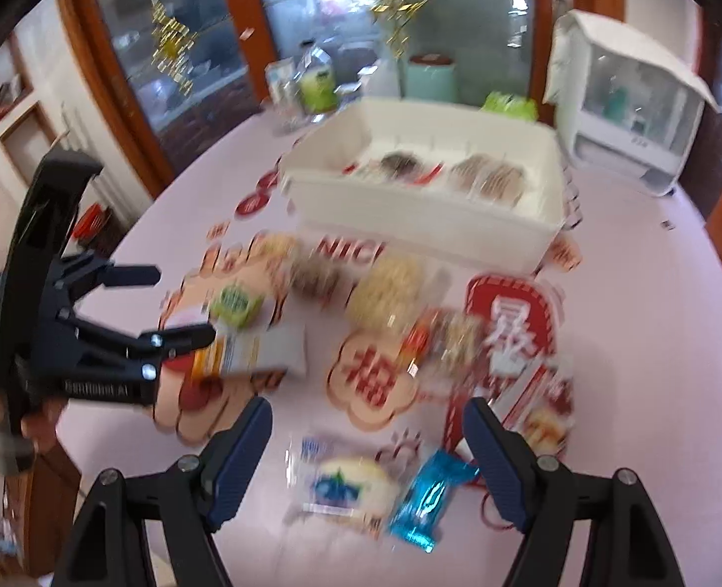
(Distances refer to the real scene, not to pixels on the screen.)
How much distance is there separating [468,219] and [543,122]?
50.6cm

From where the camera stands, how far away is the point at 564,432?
144 millimetres

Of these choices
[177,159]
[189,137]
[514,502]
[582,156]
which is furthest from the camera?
[189,137]

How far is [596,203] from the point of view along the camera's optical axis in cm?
35.5

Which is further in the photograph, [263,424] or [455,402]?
[455,402]

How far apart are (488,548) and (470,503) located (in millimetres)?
44

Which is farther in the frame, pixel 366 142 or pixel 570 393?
pixel 366 142

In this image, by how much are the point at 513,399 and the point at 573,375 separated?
115 millimetres

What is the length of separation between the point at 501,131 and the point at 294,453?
1.585ft

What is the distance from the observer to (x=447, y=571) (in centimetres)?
15.1

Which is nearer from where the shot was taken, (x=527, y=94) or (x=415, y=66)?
(x=415, y=66)

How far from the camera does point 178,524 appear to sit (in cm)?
4.5

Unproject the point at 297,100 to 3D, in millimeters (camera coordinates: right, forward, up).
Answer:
(-145, 583, 441)

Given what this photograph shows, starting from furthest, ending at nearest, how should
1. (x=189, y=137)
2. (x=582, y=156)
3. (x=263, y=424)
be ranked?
(x=189, y=137) > (x=582, y=156) > (x=263, y=424)

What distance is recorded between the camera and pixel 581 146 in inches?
14.92

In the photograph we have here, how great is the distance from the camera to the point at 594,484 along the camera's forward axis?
0.055 m

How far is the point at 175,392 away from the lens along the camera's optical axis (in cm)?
27.2

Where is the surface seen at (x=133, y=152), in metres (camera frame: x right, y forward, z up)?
(-0.964, 0.929, 0.624)

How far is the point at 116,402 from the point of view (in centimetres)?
11.3

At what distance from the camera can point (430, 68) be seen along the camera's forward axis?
0.445 m

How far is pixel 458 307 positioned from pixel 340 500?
0.202 meters

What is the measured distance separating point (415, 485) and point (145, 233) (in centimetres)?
58.9

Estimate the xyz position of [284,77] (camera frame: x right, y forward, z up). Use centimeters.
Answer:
(-18.6, 58.7, 52.8)
